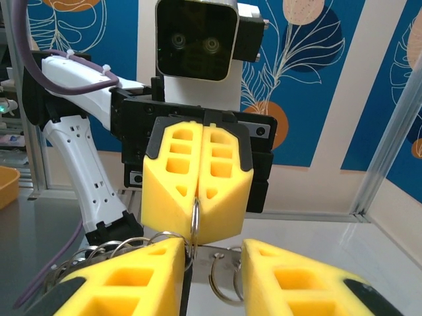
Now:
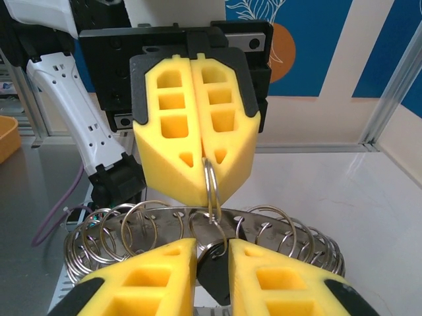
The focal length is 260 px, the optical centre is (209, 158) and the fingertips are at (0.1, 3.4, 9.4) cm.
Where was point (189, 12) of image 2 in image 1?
[212, 101]
